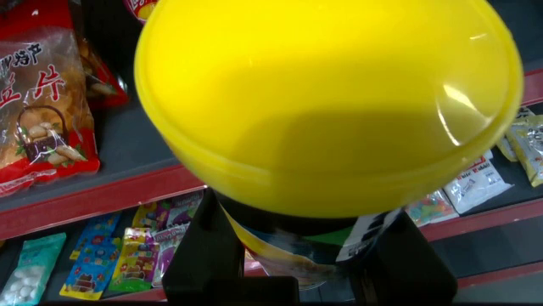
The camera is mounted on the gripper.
shallower of the spot at [521, 155] and the spot at [18, 221]: The spot at [18, 221].
the spot at [41, 269] depth from viewpoint: 72.5 cm.
depth to the spot at [78, 252]: 76.4 cm.
